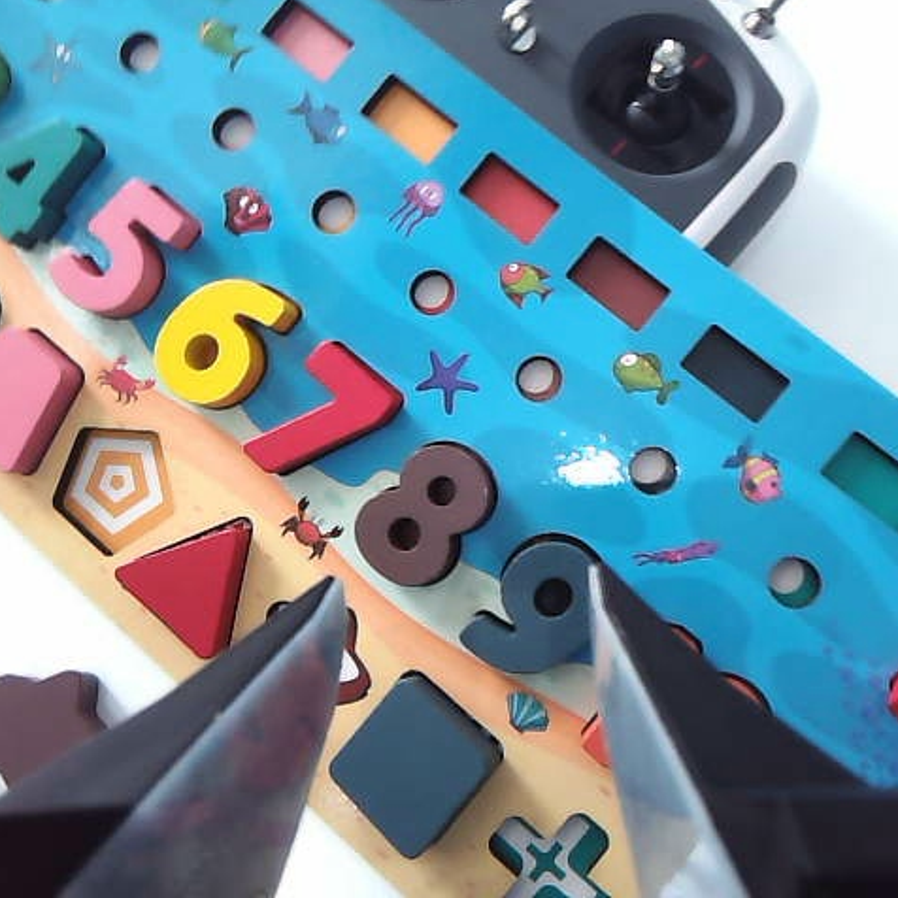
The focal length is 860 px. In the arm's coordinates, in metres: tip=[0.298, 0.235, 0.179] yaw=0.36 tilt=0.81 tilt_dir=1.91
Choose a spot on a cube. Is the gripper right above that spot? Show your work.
Cube: at (415, 763)
Where the gripper would land: (453, 668)
Offset right in the picture ≈ -0.008 m
Offset up in the picture ≈ -0.024 m
Picture right, in the arm's axes = (cos(yaw), sin(yaw)) = (cos(0.36), sin(0.36)) = (0.936, 0.352)
Picture up, in the arm's axes = (-sin(yaw), cos(yaw)) = (-0.352, 0.936)
Move = offset right · picture right + offset up · picture up = -0.008 · (0.936, 0.352) + (-0.024) · (-0.352, 0.936) = (0.001, -0.025) m
Goal = tip + move = (0.298, 0.235) + (0.001, -0.025) = (0.299, 0.210) m
Distance to move = √(0.001² + (-0.025)²) = 0.025 m
Lined up (within 0.02 m)? 0.025 ≥ 0.02, so no
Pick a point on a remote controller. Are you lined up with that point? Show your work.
Remote controller: at (657, 97)
Where the gripper would land: (453, 668)
Offset right in the picture ≈ 0.045 m
Offset up in the picture ≈ 0.166 m
Picture right, in the arm's axes = (cos(yaw), sin(yaw)) = (cos(0.36), sin(0.36)) = (0.936, 0.352)
Picture up, in the arm's axes = (-sin(yaw), cos(yaw)) = (-0.352, 0.936)
Move = offset right · picture right + offset up · picture up = 0.045 · (0.936, 0.352) + 0.166 · (-0.352, 0.936) = (-0.016, 0.171) m
Goal = tip + move = (0.298, 0.235) + (-0.016, 0.171) = (0.282, 0.406) m
Distance to move = √((-0.016)² + 0.171²) = 0.172 m
Lined up (within 0.02 m)? 0.172 ≥ 0.02, so no
